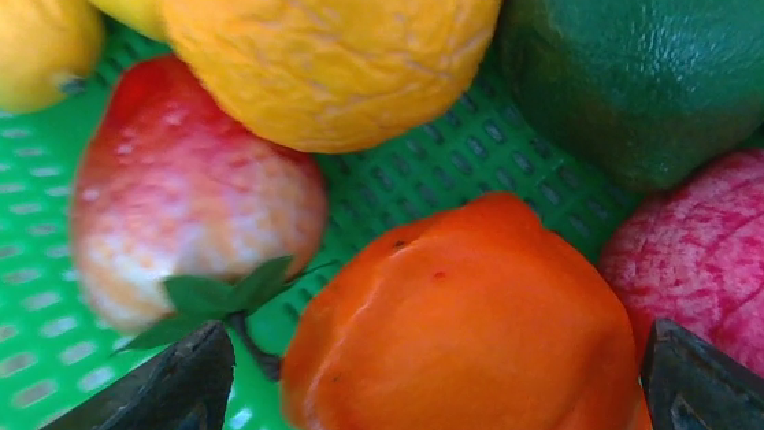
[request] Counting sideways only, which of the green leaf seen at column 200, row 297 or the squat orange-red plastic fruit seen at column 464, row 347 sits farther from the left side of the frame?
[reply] the squat orange-red plastic fruit
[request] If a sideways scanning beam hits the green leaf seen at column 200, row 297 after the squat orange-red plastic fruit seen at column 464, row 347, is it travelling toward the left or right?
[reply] left
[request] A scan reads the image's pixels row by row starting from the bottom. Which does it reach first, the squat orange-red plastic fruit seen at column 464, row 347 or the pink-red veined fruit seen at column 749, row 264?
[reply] the squat orange-red plastic fruit
